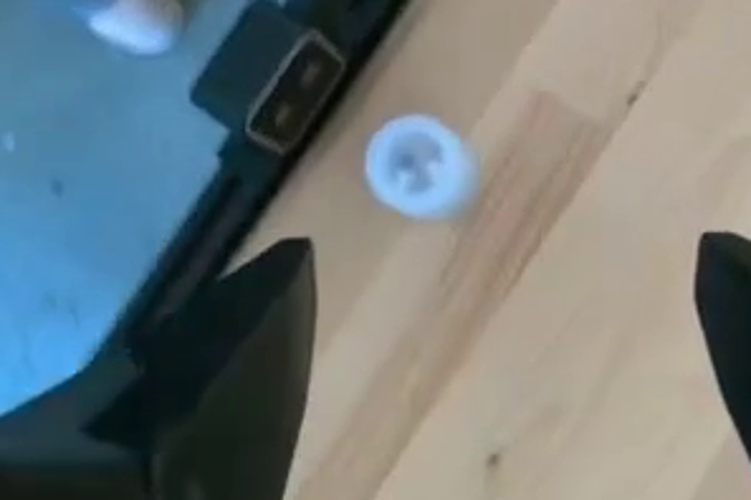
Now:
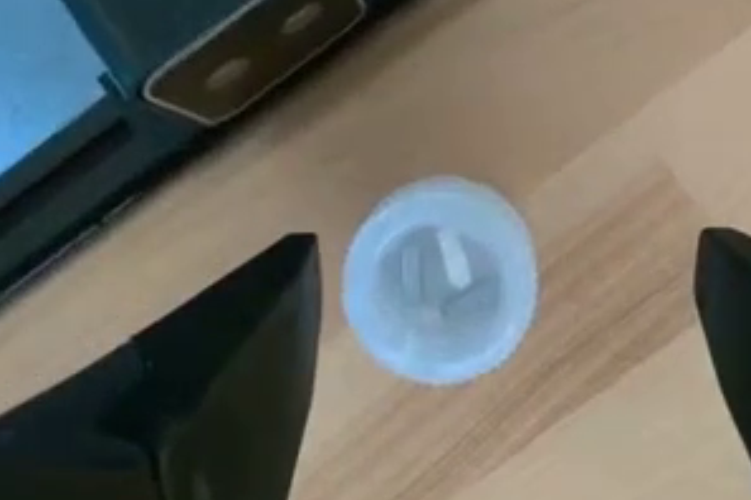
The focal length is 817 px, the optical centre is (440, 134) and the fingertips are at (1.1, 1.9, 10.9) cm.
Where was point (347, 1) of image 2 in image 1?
[332, 61]
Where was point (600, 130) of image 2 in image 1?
[496, 85]
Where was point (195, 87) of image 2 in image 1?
[271, 124]
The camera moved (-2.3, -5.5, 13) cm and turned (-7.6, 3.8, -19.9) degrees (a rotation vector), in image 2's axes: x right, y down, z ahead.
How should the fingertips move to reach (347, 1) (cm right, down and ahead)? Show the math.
In image 1: (332, 61)
Lens distortion: small
Without the rotation = (332, 61) rotated by (7.6, -3.8, 19.9) degrees = (326, -93)
Shift in y = -93 − 1 = -94 px
Pixels from centre = -93 − 134 = -227 px
Depth = (focal length × move down − pixels from centre × move ahead) ÷ shift = (817 × (-5.5) − (-227) × 13) ÷ (-94) = (-4493.5 − (-2951)) ÷ (-94) = -1542.5 ÷ (-94) = 16.4 cm
Right of the camera = (x − centre x) × depth ÷ focal length = (347 − 440) × 16.4 ÷ 817 = -1.9 cm
Down from the camera = (y − centre y) × depth ÷ focal length = (1 − 134) × 16.4 ÷ 817 = -2.7 cm
From the fingertips = (right, down, depth) − fingertips = (-1.9, -2.7, 16.4) − (1.1, 1.9, 10.9) = (-3.0, -4.6, 5.5) cm
Between the fingers? no
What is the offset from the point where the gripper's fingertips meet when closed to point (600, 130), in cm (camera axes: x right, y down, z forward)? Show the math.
In image 1: (496, 85)
Lens distortion: small
Without the rotation = (496, 85) rotated by (7.6, -3.8, 19.9) degrees = (475, -10)
Shift in y = -10 − 130 = -140 px
Pixels from centre = -10 − 134 = -144 px
Depth = (focal length × move down − pixels from centre × move ahead) ÷ shift = (817 × (-5.5) − (-144) × 13) ÷ (-140) = (-4493.5 − (-1872)) ÷ (-140) = -2621.5 ÷ (-140) = 18.7 cm
Right of the camera = (x − centre x) × depth ÷ focal length = (600 − 440) × 18.7 ÷ 817 = 3.7 cm
Down from the camera = (y − centre y) × depth ÷ focal length = (130 − 134) × 18.7 ÷ 817 = -0.1 cm
From the fingertips = (right, down, depth) − fingertips = (3.7, -0.1, 18.7) − (1.1, 1.9, 10.9) = (2.6, -2.0, 7.8) cm
Between the fingers? no
